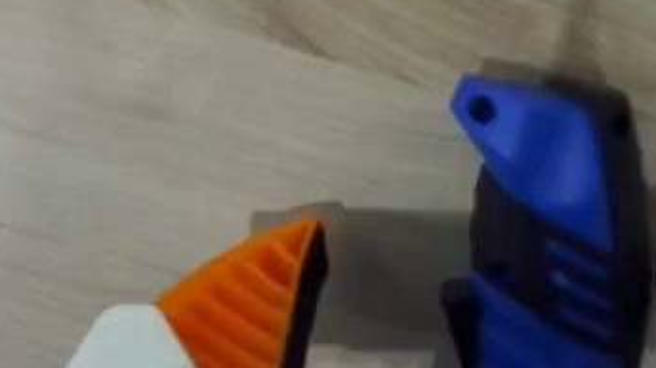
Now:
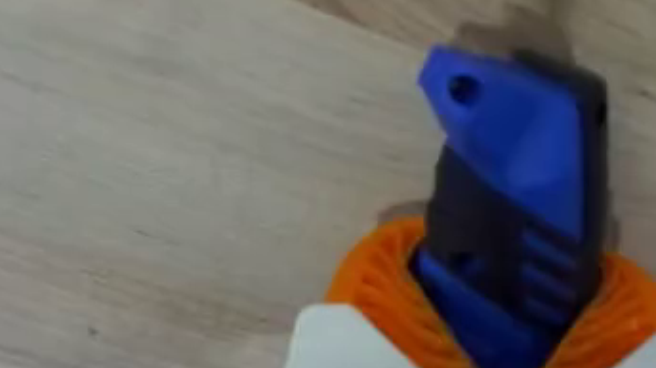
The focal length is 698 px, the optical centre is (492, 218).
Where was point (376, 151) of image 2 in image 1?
[358, 177]
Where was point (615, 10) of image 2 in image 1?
[569, 23]
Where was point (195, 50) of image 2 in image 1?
[187, 95]
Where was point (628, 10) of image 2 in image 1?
[582, 22]
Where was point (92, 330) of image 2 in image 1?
hidden
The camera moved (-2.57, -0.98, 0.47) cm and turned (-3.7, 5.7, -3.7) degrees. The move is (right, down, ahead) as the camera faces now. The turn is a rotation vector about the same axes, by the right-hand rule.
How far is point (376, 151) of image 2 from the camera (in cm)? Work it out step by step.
In image 1: (358, 177)
Lens distortion: small
Corrected for the turn = (358, 177) rotated by (3.7, -5.7, 3.7) degrees = (288, 119)
Shift in x = 288 - 376 = -88 px
Pixels from centre = 288 - 492 = -204 px
Depth = (focal length · move right - pixels from centre · move ahead) / shift = (698 · (-2.57) - (-204) · 0.47) / (-88) = (-1793.86 - (-95.88)) / (-88) = -1697.98 / (-88) = 19.3 cm
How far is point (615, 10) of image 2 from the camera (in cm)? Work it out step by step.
In image 1: (569, 23)
Lens distortion: small
Corrected for the turn = (569, 23) rotated by (3.7, -5.7, 3.7) degrees = (514, -22)
Shift in x = 514 - 615 = -101 px
Pixels from centre = 514 - 492 = 22 px
Depth = (focal length · move right - pixels from centre · move ahead) / shift = (698 · (-2.57) - 22 · 0.47) / (-101) = (-1793.86 - 10.34) / (-101) = -1804.2 / (-101) = 17.9 cm
